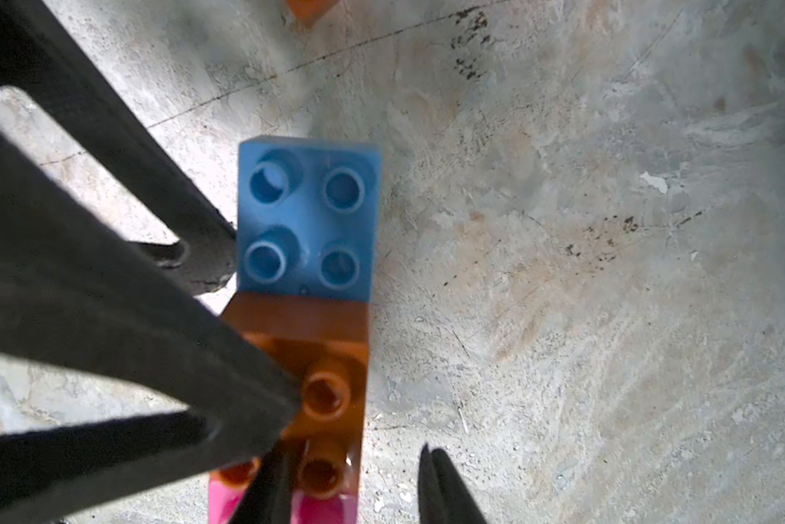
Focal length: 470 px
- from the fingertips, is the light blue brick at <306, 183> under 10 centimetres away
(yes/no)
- yes
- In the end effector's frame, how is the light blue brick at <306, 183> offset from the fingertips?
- 0.8 centimetres to the left, 4.7 centimetres up, 2.9 centimetres forward
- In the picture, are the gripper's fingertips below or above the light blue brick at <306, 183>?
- below
